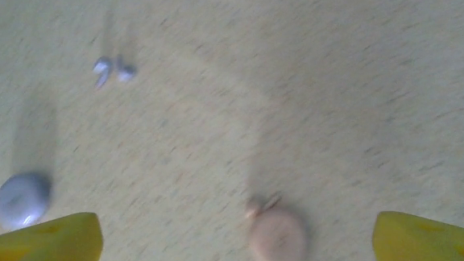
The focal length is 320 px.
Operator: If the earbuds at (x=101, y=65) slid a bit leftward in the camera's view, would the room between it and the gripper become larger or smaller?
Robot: larger
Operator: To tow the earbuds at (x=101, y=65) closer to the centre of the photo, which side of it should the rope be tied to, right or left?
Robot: right
